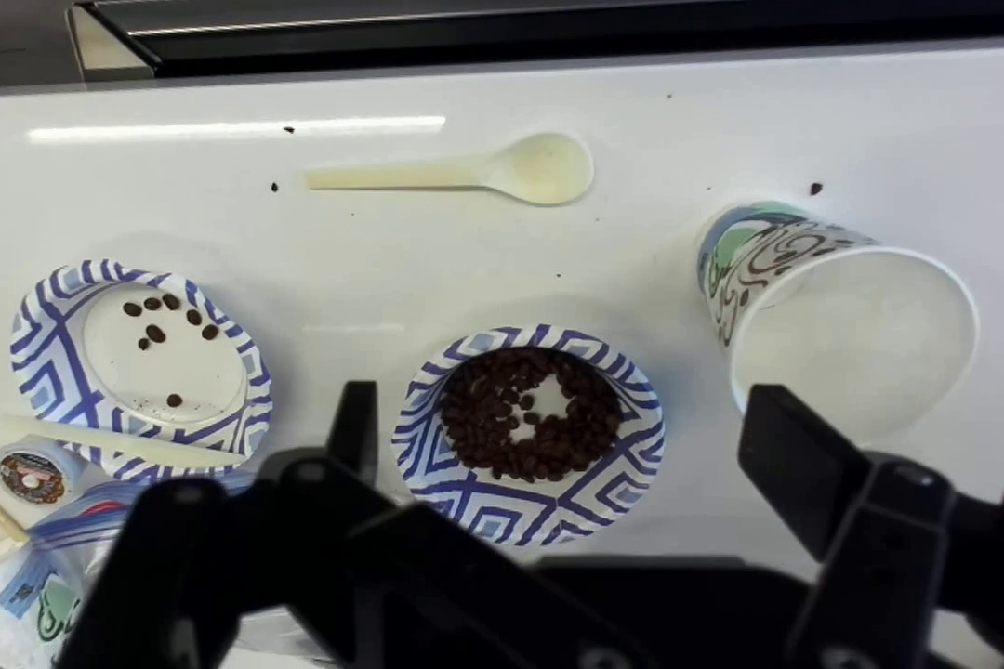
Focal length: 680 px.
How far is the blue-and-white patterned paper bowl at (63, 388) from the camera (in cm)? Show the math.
Real size ≈ 14.5 cm
Opposite edges: (12, 328), (268, 375)
Size in pixels = √((268 − 12)² + (375 − 328)²) = 260 px
Distance from the camera = focal length × real size / size in pixels = 680 × 14.5 / 260 = 37.9 cm
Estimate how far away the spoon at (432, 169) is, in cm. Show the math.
Real size ≈ 14.5 cm
Opposite edges: (312, 169), (593, 169)
Size in pixels = 593 − 312 = 281 px
Distance from the camera = focal length × real size / size in pixels = 680 × 14.5 / 281 = 35.1 cm
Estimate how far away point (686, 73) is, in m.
0.32
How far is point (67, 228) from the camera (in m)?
0.39
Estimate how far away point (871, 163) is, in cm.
33.0
